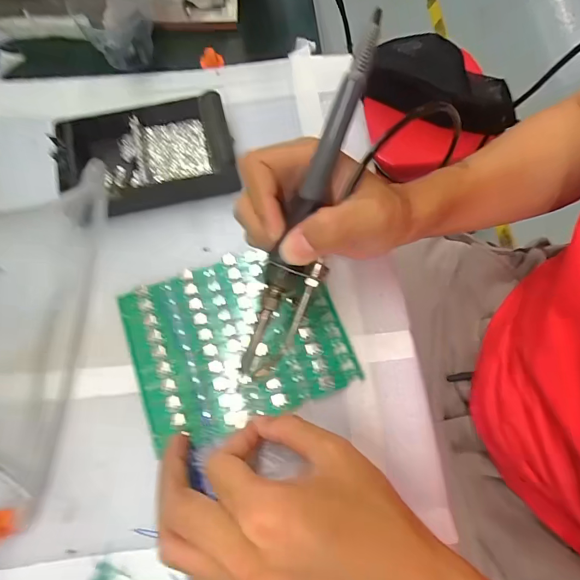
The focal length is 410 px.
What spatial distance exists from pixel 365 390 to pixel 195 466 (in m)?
0.119

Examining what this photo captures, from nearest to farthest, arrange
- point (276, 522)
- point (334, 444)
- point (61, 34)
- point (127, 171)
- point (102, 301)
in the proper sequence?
1. point (276, 522)
2. point (334, 444)
3. point (102, 301)
4. point (127, 171)
5. point (61, 34)

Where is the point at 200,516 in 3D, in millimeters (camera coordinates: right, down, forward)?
(-44, 110, 199)

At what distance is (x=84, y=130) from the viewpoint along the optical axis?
0.314 m

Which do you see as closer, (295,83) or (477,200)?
(477,200)

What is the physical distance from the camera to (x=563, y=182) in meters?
0.347

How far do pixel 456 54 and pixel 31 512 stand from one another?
2.635ft

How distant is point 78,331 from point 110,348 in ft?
0.082

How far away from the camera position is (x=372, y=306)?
0.959 feet

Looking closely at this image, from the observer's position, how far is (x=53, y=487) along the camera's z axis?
0.252 metres

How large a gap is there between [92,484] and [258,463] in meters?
0.103

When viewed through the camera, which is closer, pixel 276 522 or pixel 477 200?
pixel 276 522

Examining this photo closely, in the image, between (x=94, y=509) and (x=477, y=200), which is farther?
(x=477, y=200)

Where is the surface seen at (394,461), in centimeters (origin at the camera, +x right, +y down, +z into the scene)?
(6.7, 11.0, 26.2)

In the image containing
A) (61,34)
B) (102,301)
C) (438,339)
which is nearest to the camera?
(102,301)

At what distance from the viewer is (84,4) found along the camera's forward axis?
1.197 ft

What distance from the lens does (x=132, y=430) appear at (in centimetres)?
26.2

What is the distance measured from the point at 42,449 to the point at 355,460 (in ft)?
0.645

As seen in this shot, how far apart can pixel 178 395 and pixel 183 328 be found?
0.046 m

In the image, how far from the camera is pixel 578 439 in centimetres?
30.4

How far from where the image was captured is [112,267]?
29.7 cm

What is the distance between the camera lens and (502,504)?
0.406m

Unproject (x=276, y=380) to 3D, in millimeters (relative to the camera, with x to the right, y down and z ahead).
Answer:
(-9, 60, 270)
